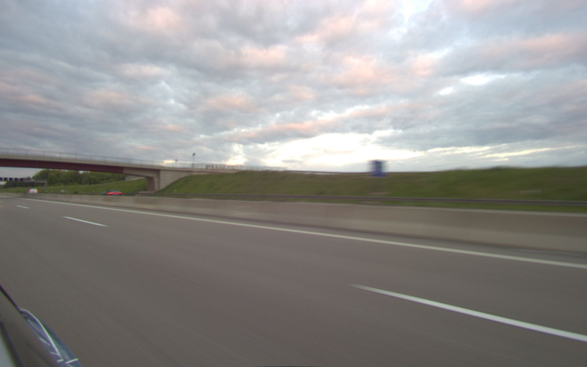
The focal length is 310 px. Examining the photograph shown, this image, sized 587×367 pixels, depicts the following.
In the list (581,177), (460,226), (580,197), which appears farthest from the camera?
(581,177)

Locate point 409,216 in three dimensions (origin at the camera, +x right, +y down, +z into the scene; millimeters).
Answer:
(3554, 960, 8988)

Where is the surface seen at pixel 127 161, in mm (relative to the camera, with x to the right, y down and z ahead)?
(-34427, -4444, 64975)

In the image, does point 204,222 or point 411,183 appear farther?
point 411,183

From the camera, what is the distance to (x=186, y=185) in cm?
6576

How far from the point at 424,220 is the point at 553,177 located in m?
24.9

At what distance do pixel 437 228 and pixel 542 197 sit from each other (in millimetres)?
22360

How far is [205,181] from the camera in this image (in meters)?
63.3

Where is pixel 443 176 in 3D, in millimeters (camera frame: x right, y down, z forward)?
(16036, -650, 31631)

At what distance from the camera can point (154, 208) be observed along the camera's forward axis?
1995 cm

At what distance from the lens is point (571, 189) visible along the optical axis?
23601 millimetres

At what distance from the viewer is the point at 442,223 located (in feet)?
27.4

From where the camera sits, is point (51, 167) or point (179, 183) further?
point (179, 183)

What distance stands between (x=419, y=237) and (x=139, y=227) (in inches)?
389

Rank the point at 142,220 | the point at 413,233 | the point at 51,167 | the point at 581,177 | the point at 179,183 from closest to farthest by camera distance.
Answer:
1. the point at 413,233
2. the point at 142,220
3. the point at 581,177
4. the point at 51,167
5. the point at 179,183

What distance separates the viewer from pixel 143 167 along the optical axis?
67.2m

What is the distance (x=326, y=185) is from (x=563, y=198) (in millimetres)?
23167

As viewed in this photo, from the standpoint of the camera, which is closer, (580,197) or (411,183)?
(580,197)

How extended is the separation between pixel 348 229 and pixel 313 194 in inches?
1146

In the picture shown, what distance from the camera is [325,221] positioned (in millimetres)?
10900

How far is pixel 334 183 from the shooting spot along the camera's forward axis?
4005 cm

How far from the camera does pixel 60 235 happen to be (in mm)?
9819

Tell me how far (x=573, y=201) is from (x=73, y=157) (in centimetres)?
7150
